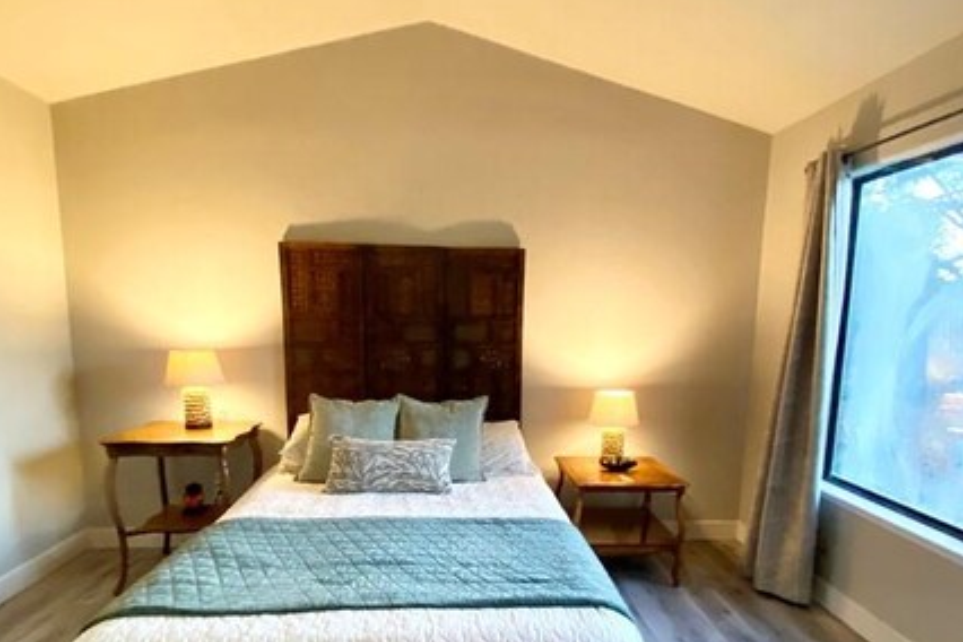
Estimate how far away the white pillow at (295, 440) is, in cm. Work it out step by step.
Opposite edges: (306, 413), (286, 473)
Actual size ≈ 31.6 cm
Apparent size = sqrt((306 - 286)^2 + (473 - 413)^2) = 63 px
Focal length ≈ 630 px
Distance from the camera = focal length * actual size / apparent size = 630 * 31.6 / 63 = 316.0 cm
